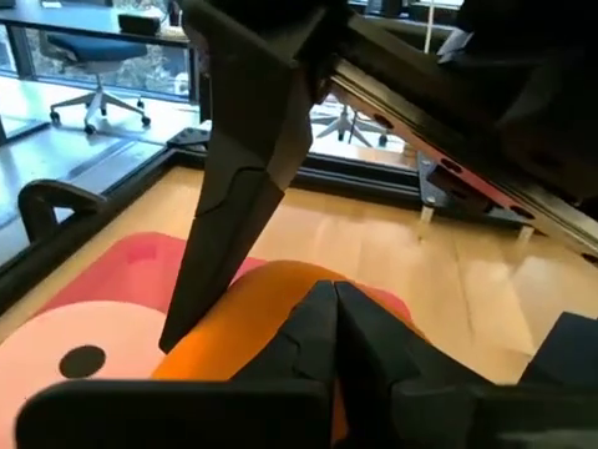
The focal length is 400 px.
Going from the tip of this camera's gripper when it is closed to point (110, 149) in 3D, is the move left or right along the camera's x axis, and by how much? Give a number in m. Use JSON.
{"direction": "left", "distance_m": 0.905}

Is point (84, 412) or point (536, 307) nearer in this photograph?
point (84, 412)

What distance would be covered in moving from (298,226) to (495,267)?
6.28 inches

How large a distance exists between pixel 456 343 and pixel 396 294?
0.049 metres

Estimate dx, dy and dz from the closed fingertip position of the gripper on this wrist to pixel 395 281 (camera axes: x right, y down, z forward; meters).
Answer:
(0.063, 0.021, 0.186)

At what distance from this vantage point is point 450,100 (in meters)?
0.096

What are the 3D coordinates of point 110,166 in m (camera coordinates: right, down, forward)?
(-0.839, -0.257, 1.764)

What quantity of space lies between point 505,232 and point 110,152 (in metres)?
1.857

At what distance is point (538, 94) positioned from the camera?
0.270ft

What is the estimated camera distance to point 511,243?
34.7 centimetres

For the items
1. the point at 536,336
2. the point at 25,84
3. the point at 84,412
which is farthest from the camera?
the point at 25,84

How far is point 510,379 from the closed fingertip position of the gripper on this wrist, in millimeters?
184

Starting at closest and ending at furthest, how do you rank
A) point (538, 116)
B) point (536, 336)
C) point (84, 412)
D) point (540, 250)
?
point (84, 412), point (538, 116), point (536, 336), point (540, 250)

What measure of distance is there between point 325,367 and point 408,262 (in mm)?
263

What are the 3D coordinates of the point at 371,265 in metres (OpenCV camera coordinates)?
(0.055, 0.031, 0.308)

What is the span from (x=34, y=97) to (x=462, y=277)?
8.683ft

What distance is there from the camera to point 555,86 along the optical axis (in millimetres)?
82

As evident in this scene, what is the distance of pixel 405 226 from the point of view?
0.354 meters

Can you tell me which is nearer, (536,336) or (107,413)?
(107,413)

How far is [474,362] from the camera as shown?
0.242m

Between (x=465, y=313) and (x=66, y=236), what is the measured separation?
28.0 centimetres

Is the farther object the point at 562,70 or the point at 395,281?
the point at 395,281

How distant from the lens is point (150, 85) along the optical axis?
2.425m

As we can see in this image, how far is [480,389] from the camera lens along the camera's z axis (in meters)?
0.036

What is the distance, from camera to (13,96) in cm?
223.1

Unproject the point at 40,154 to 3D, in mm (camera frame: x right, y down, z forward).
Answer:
(-1177, -320, 1793)

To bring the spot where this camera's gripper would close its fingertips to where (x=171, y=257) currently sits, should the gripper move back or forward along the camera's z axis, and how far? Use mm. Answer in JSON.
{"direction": "forward", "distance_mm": 177}
